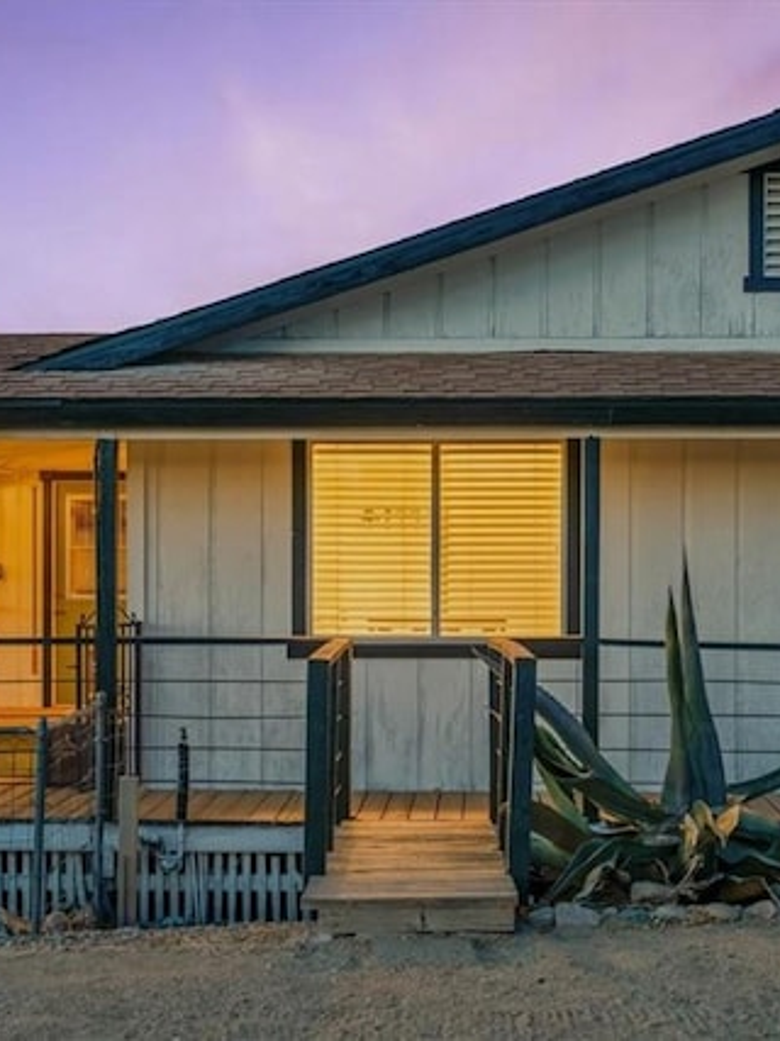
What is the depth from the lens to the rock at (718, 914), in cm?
538.3
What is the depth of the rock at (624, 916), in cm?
534.0
